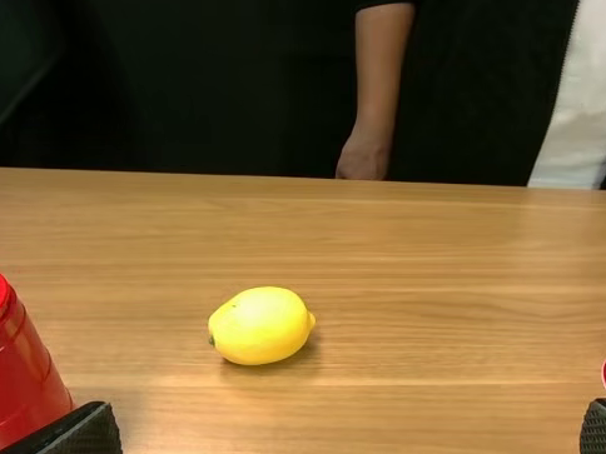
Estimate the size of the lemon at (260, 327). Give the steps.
True size ≈ 6.0 cm
Opposite edges: (221, 354), (301, 300)
Apparent size = √((301 - 221)² + (354 - 300)²) = 97 px
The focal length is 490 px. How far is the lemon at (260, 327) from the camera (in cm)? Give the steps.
Distance from the camera = focal length · true size / apparent size = 490 · 6.0 / 97 = 30.3 cm
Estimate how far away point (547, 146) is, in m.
0.654
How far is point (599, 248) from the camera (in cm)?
50.5
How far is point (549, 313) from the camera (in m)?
0.397
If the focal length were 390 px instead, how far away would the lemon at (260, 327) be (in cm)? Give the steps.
Distance from the camera = focal length · true size / apparent size = 390 · 6.0 / 97 = 24.1 cm
